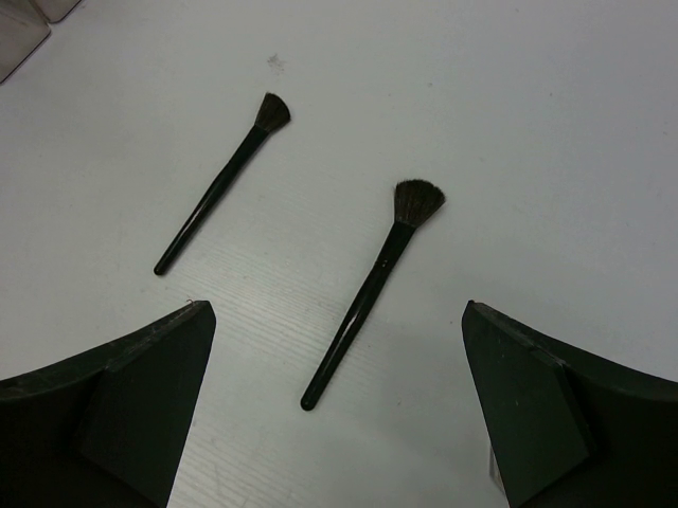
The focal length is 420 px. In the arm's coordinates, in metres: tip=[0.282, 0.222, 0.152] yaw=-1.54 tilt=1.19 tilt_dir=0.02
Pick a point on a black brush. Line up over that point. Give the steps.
Black brush: pixel (368, 296)
Where the gripper would land: (330, 352)
Gap right in the picture ≈ 0.026 m
Gap up in the picture ≈ 0.039 m
Picture right, in the arm's axes = (cos(yaw), sin(yaw)) = (cos(-1.54), sin(-1.54)) = (0.031, -1.000)
Picture up, in the arm's axes = (-sin(yaw), cos(yaw)) = (1.000, 0.031)
Move = gap right · picture right + gap up · picture up = 0.026 · (0.031, -1.000) + 0.039 · (1.000, 0.031) = (0.040, -0.025) m
New position = tip + move = (0.282, 0.222) + (0.040, -0.025) = (0.322, 0.197) m
Length of the move = √(0.040² + (-0.025)²) = 0.047 m
Lined up before moving (within 0.02 m)? 0.047 ≥ 0.02, so no
